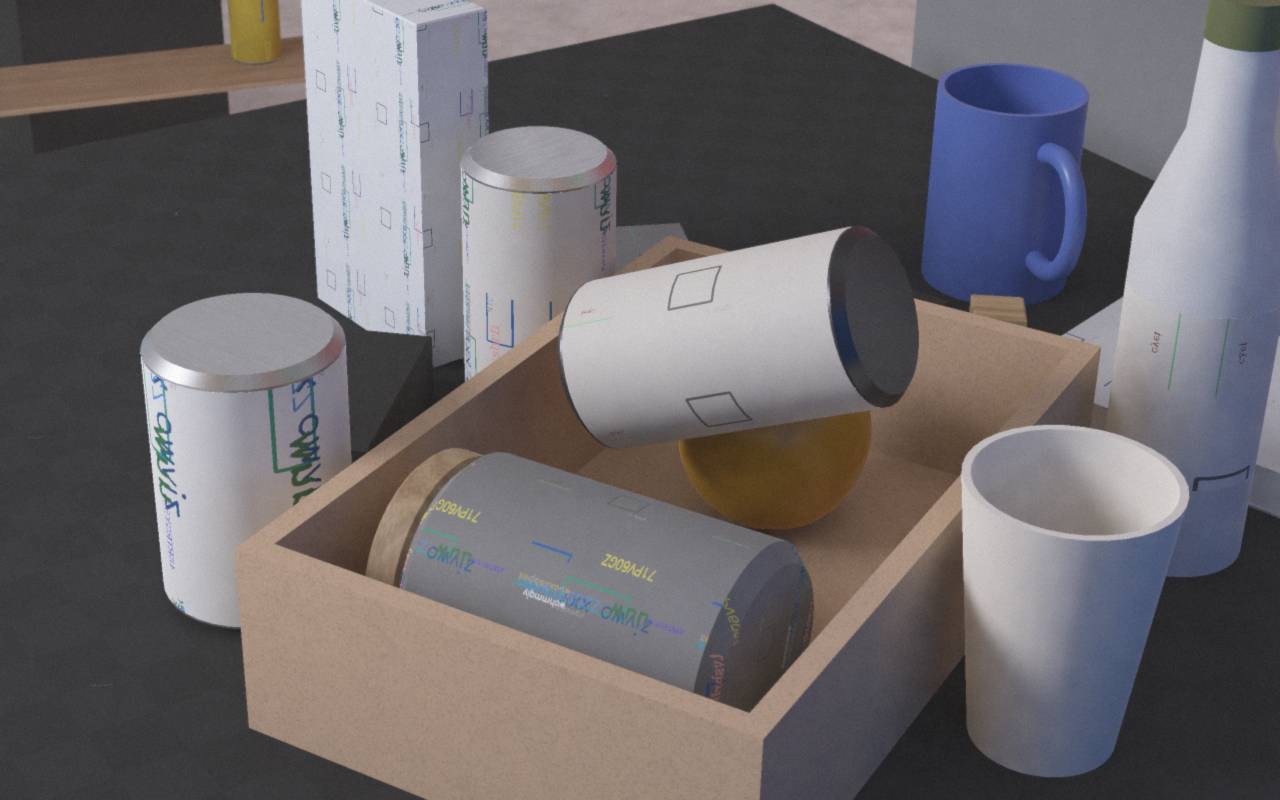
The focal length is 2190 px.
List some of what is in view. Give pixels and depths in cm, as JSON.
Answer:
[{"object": "cup", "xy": [1060, 589], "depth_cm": 71.2}, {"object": "can", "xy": [531, 232], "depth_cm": 90.9}]

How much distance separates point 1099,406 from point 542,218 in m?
0.26

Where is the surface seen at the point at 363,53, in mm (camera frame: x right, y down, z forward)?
(-123, -154, 971)

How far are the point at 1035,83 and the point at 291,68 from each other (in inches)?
75.91

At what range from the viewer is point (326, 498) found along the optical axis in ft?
2.52

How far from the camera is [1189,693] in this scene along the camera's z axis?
0.80 meters

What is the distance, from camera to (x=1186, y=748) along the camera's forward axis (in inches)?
30.51

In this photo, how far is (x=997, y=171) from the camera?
41.32 inches

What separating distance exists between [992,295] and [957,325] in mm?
186

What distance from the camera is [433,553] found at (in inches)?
29.25

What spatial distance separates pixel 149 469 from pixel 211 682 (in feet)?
0.52

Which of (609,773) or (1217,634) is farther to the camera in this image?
(1217,634)

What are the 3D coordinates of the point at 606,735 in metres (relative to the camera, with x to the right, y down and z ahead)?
(-0.010, 0.105, 0.686)

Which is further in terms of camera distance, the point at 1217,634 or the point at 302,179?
the point at 302,179

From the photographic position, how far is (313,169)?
1039 mm

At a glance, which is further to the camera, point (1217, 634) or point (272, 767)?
point (1217, 634)

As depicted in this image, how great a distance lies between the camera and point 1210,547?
0.87 metres

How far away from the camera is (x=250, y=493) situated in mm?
792
